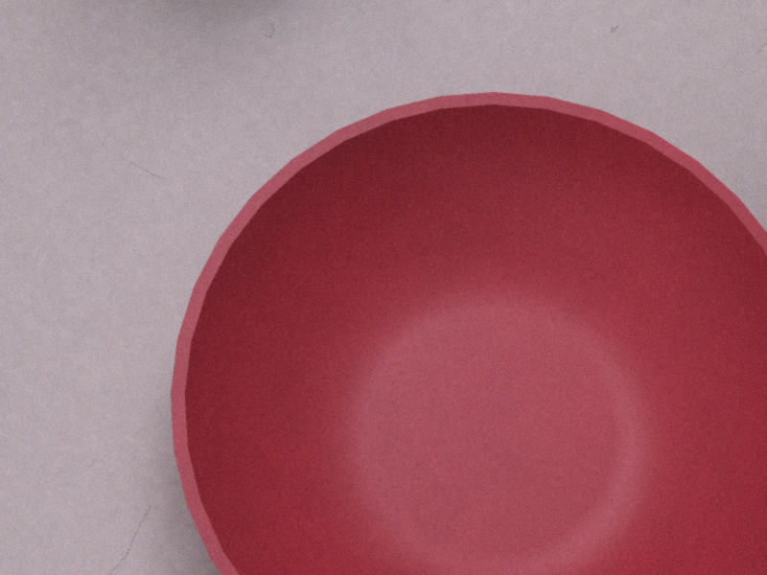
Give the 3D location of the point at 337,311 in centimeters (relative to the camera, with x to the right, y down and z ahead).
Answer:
(-1.0, 0.6, 44.4)

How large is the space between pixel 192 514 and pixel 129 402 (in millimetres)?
53

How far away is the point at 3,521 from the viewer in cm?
43.7

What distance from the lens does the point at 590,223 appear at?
444mm

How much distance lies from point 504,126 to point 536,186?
1.8cm

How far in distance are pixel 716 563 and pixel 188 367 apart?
12.0cm

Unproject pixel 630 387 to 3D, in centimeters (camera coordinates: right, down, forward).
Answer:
(5.7, 2.3, 44.4)

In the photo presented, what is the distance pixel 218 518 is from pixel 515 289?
0.093m

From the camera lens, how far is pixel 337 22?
475mm

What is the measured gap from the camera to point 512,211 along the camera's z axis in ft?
1.465

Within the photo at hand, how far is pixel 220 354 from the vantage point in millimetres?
422

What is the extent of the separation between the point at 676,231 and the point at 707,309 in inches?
0.74

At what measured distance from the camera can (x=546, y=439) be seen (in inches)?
17.33

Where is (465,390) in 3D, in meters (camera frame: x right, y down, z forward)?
(0.019, 0.024, 0.443)

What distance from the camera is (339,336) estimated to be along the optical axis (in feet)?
1.458

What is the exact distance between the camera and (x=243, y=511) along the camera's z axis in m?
0.415

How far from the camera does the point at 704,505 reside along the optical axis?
426 millimetres
